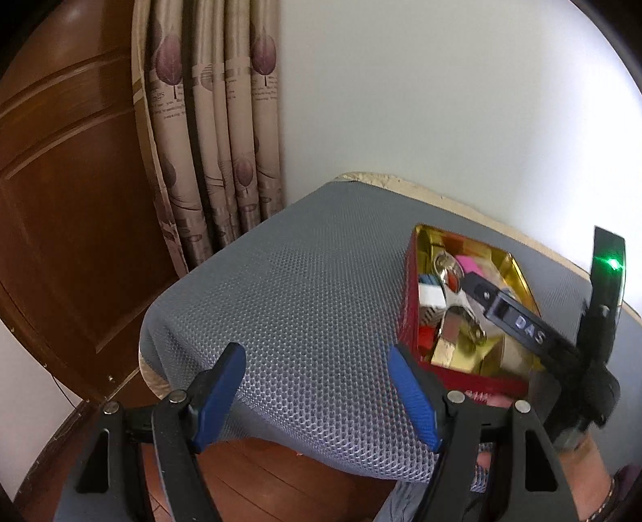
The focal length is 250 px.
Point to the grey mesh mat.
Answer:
(304, 289)

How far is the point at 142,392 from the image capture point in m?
0.64

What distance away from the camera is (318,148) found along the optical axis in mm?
693

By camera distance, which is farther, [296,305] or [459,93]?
[459,93]

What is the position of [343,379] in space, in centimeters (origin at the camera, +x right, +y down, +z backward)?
(2.0, 10.5, -20.5)

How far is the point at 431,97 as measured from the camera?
458mm

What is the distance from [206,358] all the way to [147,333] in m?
0.13

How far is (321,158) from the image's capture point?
0.71 meters

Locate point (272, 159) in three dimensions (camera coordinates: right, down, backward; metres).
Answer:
(-0.149, -0.319, -0.727)

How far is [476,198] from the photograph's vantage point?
529mm

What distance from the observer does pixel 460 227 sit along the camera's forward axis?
0.46 meters

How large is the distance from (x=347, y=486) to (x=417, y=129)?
96.3cm

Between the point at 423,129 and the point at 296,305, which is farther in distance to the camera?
the point at 423,129

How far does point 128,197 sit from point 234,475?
82.7cm

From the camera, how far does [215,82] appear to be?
0.48 meters

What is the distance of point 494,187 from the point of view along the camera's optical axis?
1.598 ft

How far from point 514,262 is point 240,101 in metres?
0.72

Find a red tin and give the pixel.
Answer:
(408, 306)

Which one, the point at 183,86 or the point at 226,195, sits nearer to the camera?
the point at 183,86

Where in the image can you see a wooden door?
[65, 209]
